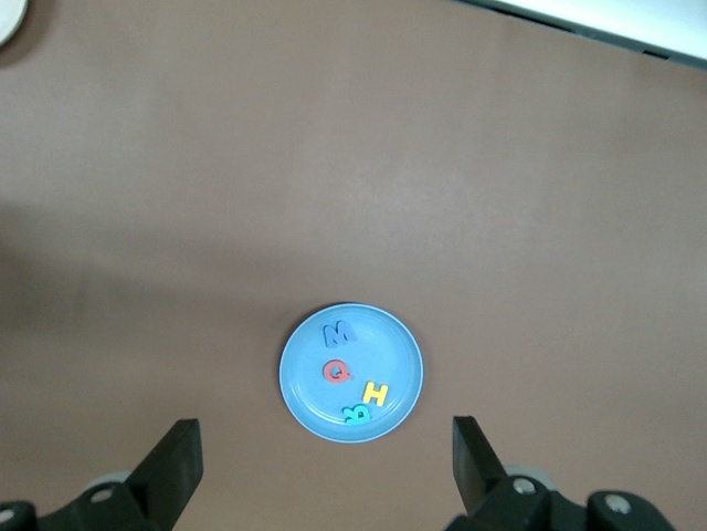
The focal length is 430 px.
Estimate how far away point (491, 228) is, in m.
0.599
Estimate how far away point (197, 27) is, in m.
0.555
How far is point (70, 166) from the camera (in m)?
0.564
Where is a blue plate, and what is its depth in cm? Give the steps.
Location: (298, 399)
Edges: (278, 373), (423, 373)
Apparent span = 423 - 278 = 145 px
True span ≈ 19.9 cm
Distance = focal length × true span / apparent span = 430 × 19.9 / 145 = 59.0 cm
